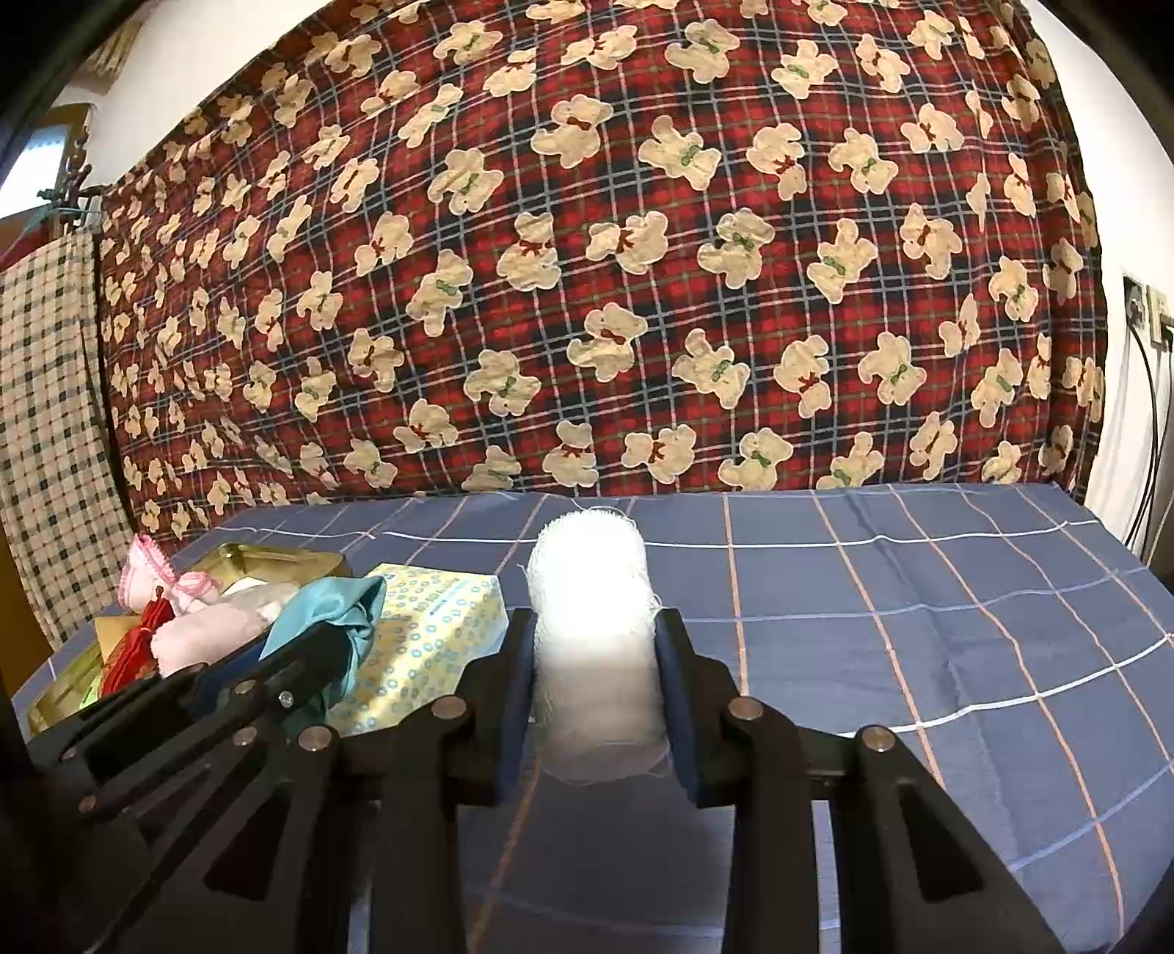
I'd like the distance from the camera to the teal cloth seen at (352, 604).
About 5.3 in.
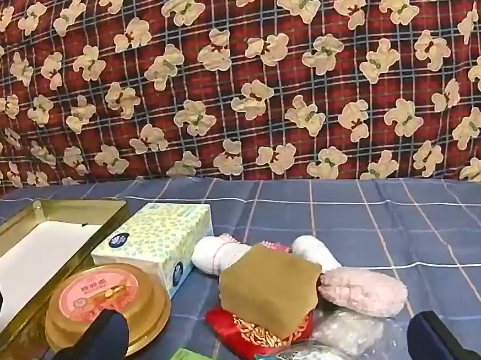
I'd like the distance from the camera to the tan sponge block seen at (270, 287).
About 9.5 in.
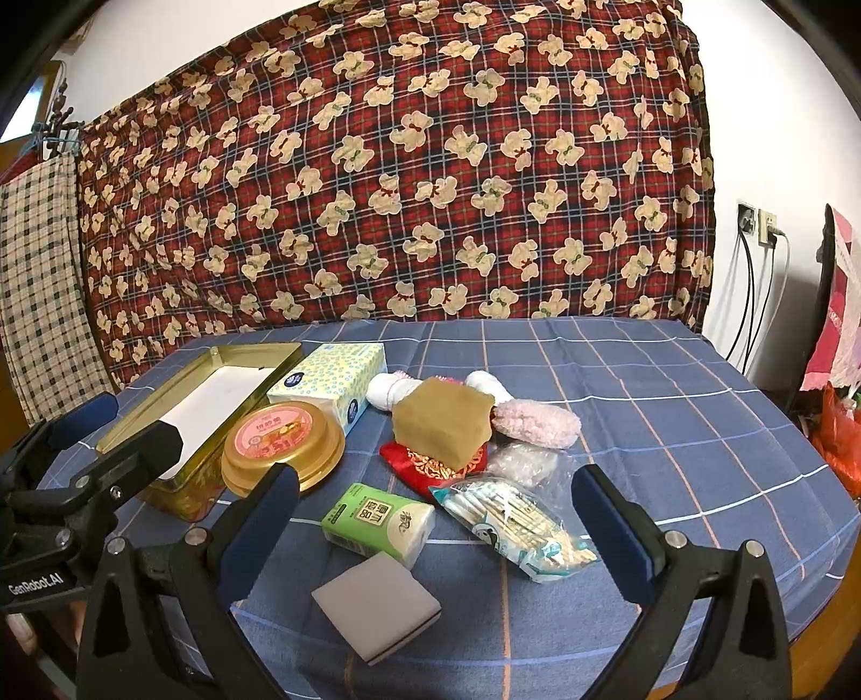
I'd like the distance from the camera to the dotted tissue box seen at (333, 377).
About 13.2 in.
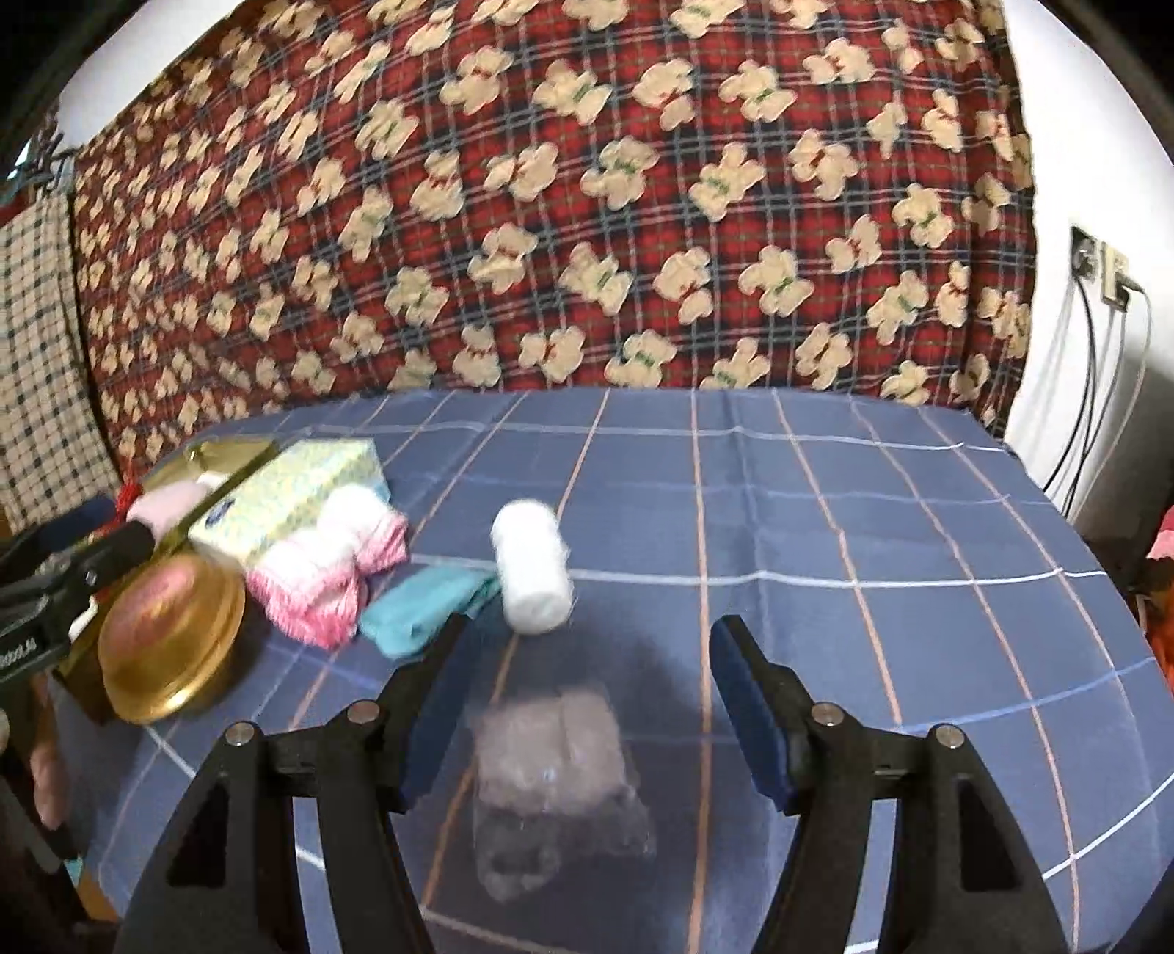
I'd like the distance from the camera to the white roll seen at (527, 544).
About 8.7 in.
